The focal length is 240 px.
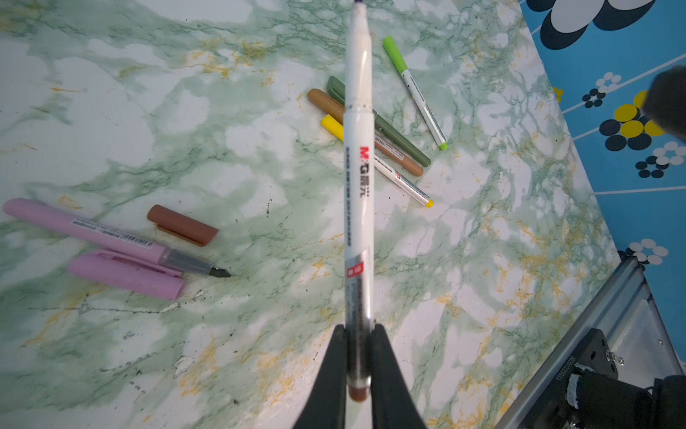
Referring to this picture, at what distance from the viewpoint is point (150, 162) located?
0.563 feet

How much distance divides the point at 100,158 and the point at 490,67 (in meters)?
0.466

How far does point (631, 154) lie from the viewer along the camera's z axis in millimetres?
430

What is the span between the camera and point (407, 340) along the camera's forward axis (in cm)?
22.9

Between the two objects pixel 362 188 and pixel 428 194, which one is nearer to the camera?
pixel 362 188

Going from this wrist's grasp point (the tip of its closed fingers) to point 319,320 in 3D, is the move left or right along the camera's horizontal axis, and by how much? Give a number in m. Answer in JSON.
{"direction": "left", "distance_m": 0.031}

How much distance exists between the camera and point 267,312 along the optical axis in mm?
184

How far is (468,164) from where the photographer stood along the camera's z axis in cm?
31.2

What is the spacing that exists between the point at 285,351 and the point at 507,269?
27.4 cm

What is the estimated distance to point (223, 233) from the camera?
0.182 m

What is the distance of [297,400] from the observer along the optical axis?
0.595 feet

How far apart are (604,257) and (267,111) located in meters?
0.568

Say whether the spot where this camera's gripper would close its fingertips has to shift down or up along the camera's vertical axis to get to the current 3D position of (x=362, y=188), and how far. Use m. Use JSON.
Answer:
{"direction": "up", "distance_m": 0.054}

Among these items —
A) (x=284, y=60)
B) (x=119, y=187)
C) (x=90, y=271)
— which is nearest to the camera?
(x=90, y=271)

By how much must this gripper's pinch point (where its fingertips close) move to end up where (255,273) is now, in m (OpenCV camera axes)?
(-0.078, 0.003, 0.092)

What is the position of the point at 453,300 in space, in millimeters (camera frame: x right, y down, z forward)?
(103, 103, 260)

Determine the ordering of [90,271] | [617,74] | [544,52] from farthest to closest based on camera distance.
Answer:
1. [544,52]
2. [617,74]
3. [90,271]

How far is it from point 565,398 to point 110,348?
448 mm

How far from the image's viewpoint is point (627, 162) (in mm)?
436

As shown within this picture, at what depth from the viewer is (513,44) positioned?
42.1 centimetres

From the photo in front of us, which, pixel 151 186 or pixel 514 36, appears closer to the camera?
pixel 151 186

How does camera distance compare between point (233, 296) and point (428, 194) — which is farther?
point (428, 194)

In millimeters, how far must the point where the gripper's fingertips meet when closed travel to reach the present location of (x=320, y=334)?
120

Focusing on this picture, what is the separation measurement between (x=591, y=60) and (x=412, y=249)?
0.505 metres

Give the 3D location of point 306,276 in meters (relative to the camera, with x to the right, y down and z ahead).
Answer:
(-0.043, 0.061, 0.201)

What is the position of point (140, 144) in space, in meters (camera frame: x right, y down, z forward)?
(-0.156, -0.036, 0.171)

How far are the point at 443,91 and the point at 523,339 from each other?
1.007 ft
